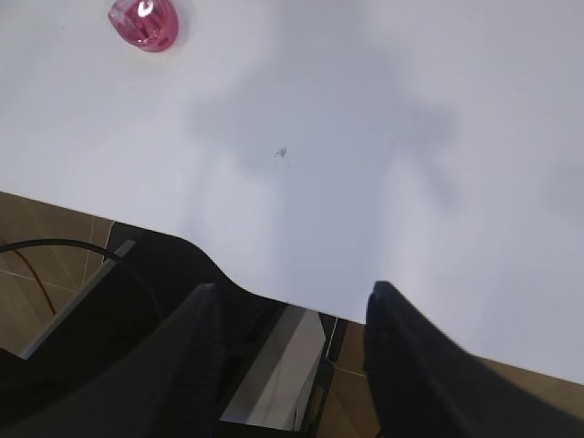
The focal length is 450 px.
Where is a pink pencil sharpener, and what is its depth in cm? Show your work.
Pixel: (147, 23)
Edges: (113, 26), (178, 26)
Apparent size = 178 - 113 = 65 px
Physical size ≈ 4.0 cm
Depth = focal length * physical size / apparent size = 450 * 4.0 / 65 = 27.7 cm
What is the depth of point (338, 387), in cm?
112.9
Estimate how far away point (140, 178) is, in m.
0.31
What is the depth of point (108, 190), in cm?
31.6
